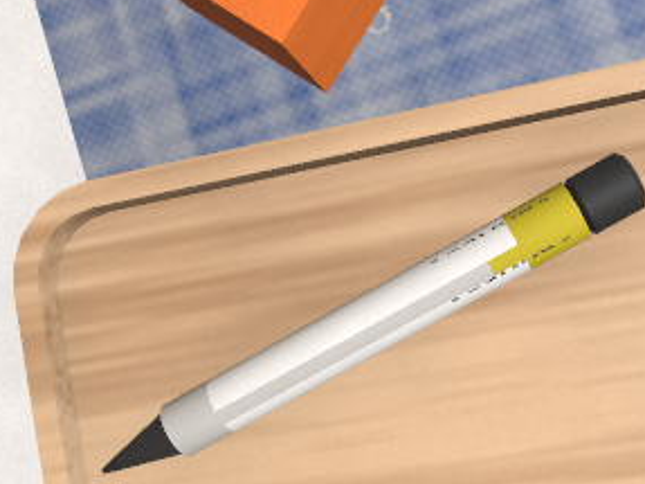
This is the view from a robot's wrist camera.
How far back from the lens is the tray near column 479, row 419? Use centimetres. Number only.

15.8

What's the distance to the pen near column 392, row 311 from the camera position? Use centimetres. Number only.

15.2

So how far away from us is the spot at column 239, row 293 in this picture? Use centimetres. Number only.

16.9

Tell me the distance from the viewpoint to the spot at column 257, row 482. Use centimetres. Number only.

16.5

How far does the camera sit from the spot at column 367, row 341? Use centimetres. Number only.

15.3

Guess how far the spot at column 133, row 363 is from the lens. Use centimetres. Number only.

17.2

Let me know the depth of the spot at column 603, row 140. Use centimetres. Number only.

15.7

